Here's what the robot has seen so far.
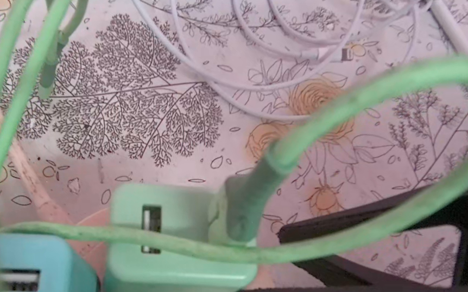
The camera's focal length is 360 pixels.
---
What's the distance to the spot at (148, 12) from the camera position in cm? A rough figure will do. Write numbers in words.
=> twenty-two centimetres
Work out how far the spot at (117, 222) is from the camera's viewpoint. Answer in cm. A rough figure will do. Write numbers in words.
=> ten centimetres
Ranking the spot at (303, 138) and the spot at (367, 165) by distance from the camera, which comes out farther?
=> the spot at (367, 165)
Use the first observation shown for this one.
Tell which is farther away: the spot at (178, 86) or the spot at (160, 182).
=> the spot at (178, 86)
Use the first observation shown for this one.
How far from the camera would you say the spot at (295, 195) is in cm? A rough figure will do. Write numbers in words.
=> twenty centimetres
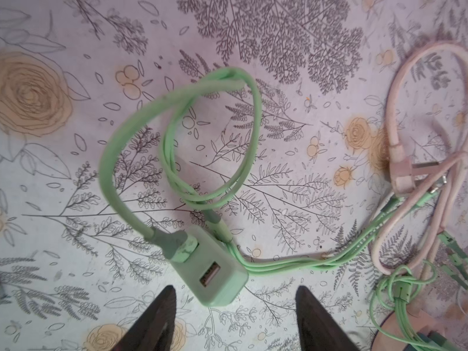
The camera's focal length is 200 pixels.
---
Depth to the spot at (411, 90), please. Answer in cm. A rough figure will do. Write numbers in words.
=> twenty centimetres
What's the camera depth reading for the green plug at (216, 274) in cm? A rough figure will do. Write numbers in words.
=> eleven centimetres
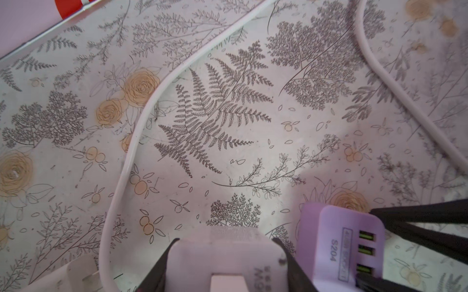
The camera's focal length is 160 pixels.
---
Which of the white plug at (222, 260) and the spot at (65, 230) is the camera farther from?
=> the spot at (65, 230)
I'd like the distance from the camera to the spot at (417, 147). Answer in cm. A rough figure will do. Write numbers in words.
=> sixteen centimetres
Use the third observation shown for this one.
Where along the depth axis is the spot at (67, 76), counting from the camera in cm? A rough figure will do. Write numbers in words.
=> eighteen centimetres
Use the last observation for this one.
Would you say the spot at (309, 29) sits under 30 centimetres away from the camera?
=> yes
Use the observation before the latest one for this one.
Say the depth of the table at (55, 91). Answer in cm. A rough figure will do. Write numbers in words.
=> eleven centimetres
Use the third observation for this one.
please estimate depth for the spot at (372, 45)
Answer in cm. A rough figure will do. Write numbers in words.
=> eighteen centimetres
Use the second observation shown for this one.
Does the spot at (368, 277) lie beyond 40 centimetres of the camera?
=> no
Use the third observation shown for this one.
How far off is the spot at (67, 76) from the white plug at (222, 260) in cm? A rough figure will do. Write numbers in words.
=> twenty-four centimetres
